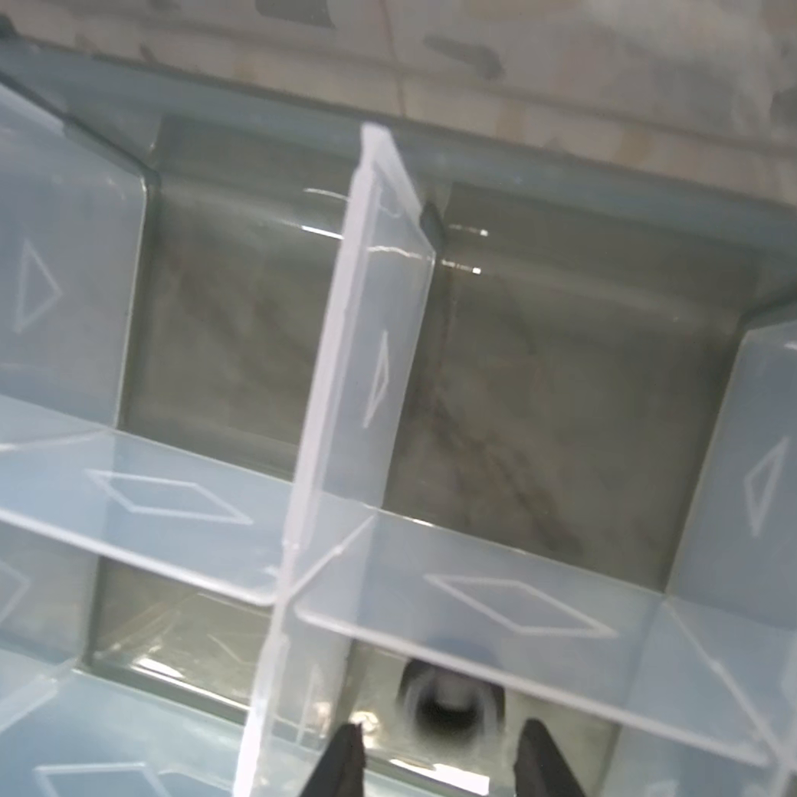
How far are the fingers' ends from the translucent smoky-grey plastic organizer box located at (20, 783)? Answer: Roughly 8.8 cm.
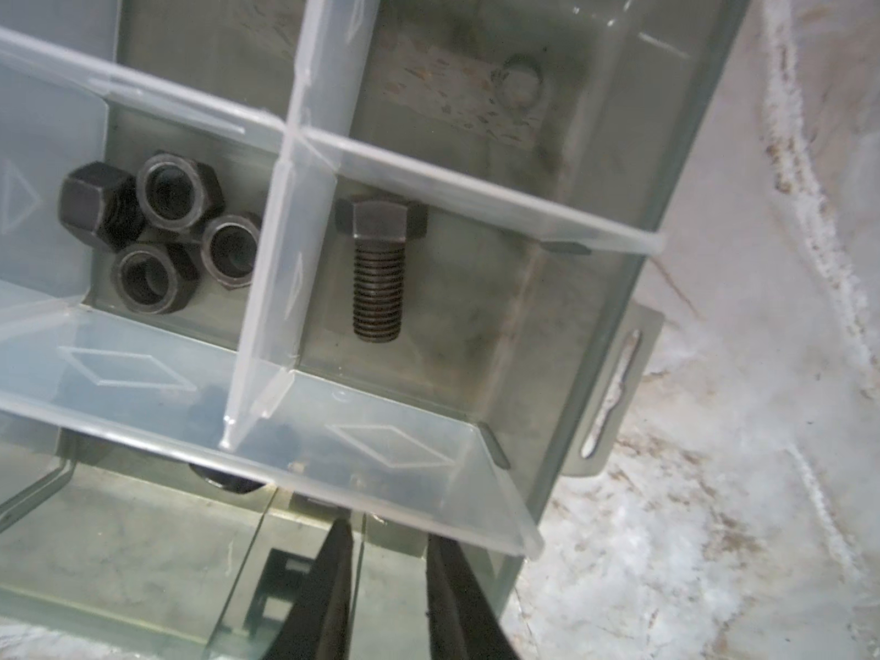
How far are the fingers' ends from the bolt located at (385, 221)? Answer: Roughly 7.7 cm.
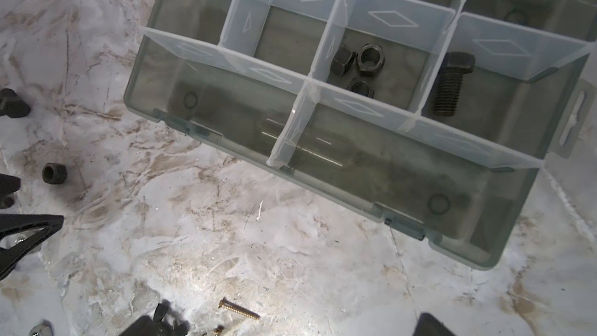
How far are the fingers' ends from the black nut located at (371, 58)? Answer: Roughly 20.6 cm.
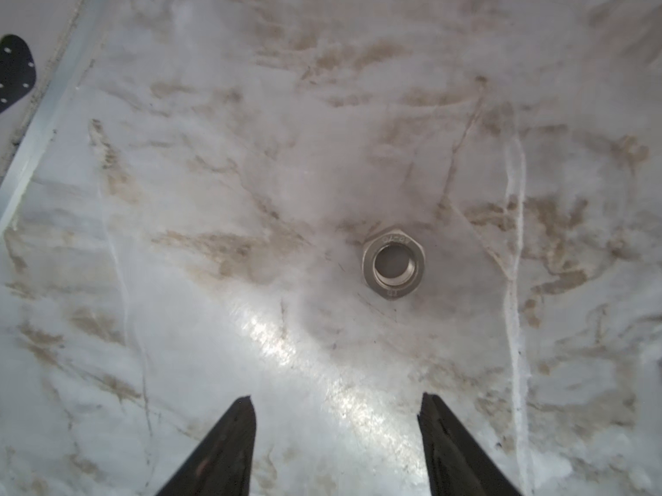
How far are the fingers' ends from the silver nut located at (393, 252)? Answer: Roughly 6.0 cm.
